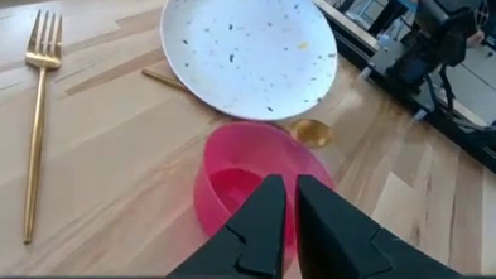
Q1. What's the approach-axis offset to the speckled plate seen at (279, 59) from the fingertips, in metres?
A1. 0.393 metres

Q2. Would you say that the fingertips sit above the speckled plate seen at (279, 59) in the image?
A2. no

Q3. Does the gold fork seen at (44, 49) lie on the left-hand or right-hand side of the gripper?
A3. left

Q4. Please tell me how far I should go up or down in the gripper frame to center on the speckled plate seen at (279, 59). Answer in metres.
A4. 0.039 metres down

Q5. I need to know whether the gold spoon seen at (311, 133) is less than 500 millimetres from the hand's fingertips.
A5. yes

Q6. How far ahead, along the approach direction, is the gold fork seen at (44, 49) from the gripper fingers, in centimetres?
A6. 26.4 centimetres

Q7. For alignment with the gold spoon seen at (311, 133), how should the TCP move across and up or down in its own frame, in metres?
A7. 0.046 metres right, 0.110 metres down

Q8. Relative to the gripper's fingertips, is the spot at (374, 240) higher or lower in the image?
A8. lower

